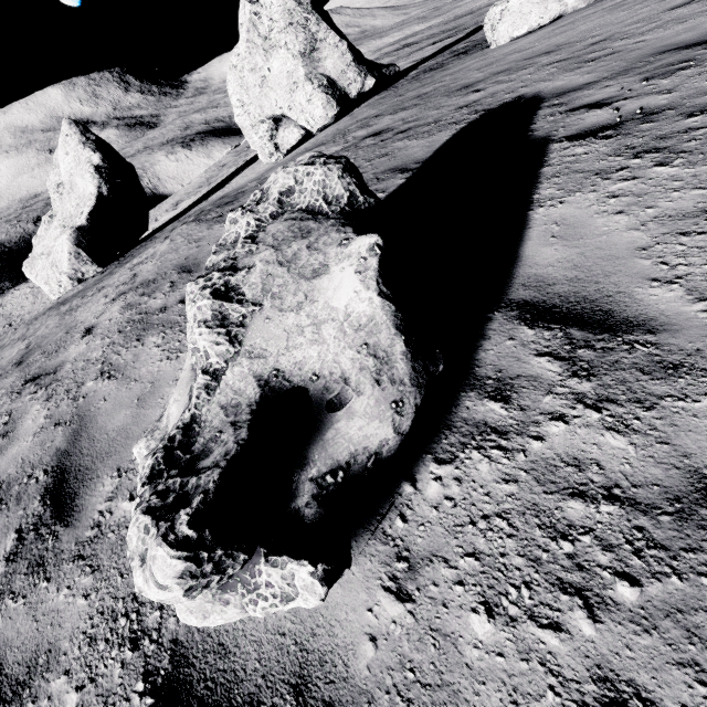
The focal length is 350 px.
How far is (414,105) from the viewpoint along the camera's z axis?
9.48 m

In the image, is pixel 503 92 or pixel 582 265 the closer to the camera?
pixel 582 265

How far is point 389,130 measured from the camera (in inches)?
321

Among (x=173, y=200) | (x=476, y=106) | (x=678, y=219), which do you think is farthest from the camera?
(x=173, y=200)

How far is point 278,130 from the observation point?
15852 mm

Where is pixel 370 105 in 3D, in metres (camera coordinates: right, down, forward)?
(0.70, -10.13, 14.44)

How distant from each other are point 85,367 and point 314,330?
14.2ft

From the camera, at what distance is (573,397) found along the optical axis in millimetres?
1893

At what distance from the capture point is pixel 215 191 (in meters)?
20.2

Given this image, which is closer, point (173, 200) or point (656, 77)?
point (656, 77)

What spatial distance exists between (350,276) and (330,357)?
476 millimetres

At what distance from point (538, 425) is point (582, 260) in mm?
1470

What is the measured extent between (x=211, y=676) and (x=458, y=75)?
13.6 metres

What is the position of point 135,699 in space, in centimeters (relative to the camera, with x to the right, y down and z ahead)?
(-102, 162, 165)

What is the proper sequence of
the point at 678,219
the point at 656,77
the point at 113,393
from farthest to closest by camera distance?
the point at 656,77 > the point at 113,393 > the point at 678,219

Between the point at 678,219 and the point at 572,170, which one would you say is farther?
the point at 572,170

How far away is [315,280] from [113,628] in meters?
2.23

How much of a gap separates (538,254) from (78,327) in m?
7.83

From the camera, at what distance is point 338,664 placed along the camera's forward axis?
146 cm

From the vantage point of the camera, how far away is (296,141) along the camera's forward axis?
53.3ft

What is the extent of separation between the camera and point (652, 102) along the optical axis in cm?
402

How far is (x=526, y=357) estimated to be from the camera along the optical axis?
2.18 m

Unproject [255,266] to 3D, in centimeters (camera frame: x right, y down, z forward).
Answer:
(-59, -52, 212)
